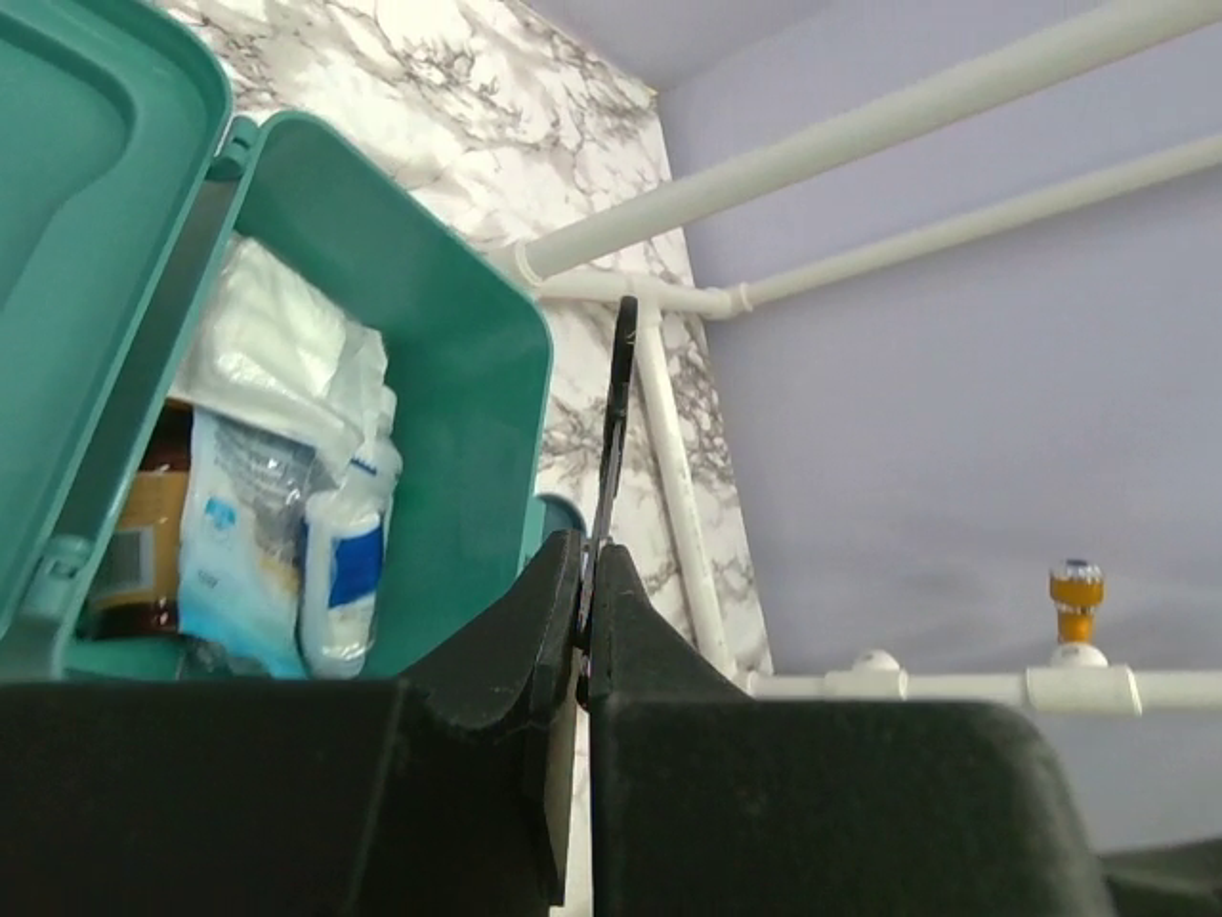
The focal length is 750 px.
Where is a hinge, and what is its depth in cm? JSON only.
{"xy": [231, 161], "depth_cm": 23.1}
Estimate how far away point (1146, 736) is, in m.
0.654
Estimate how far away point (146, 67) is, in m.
0.238
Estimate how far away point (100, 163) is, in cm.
23.1
